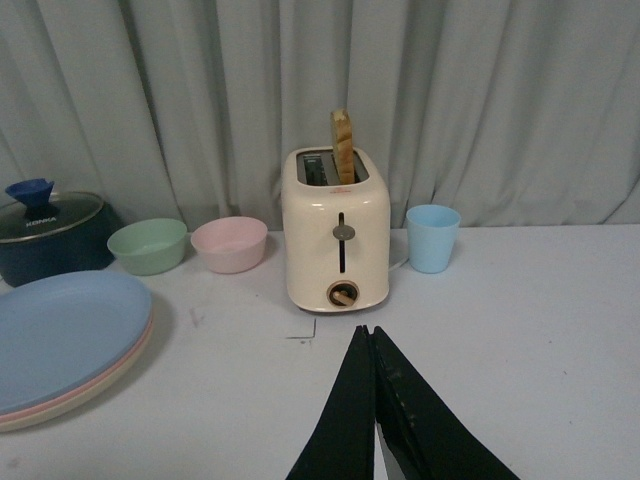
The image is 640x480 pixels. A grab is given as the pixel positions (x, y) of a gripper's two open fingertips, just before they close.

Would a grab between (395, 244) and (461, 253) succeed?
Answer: No

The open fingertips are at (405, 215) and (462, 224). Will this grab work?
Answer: No

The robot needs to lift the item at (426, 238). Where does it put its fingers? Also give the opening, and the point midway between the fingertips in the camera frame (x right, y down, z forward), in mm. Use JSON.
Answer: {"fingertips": [[400, 228], [462, 236]], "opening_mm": 90, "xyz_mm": [162, -18, 586]}

